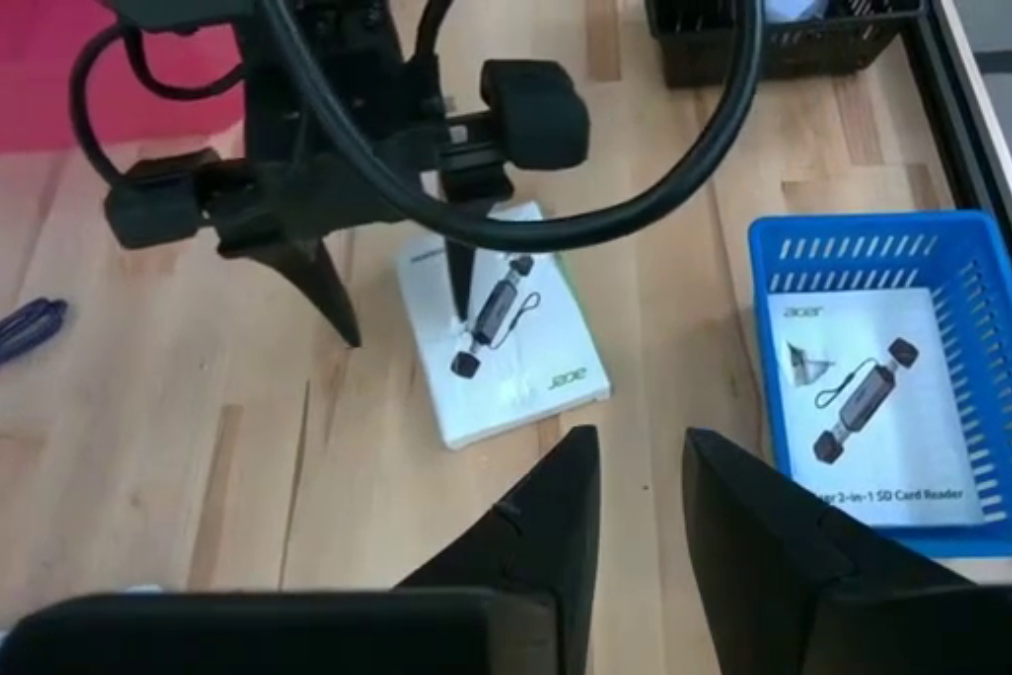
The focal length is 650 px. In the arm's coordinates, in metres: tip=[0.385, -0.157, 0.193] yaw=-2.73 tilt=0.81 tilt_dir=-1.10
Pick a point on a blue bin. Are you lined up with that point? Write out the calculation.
Blue bin: pixel (934, 249)
Going straight down, the gripper lands at: (640, 585)
Gap right in the image ≈ 0.145 m
Gap up in the image ≈ 0.148 m
Image right, in the arm's axes = (cos(yaw), sin(yaw)) = (cos(-2.73), sin(-2.73)) = (-0.916, -0.400)
Image up, in the arm's axes = (-sin(yaw), cos(yaw)) = (0.400, -0.916)
Move = gap right · image right + gap up · image up = 0.145 · (-0.916, -0.400) + 0.148 · (0.400, -0.916) = (-0.074, -0.194) m
Target = tip + move = (0.385, -0.157) + (-0.074, -0.194) = (0.311, -0.351) m
Length of the move = √((-0.074)² + (-0.194)²) = 0.208 m
Lined up (within 0.02 m)? 0.208 ≥ 0.02, so no
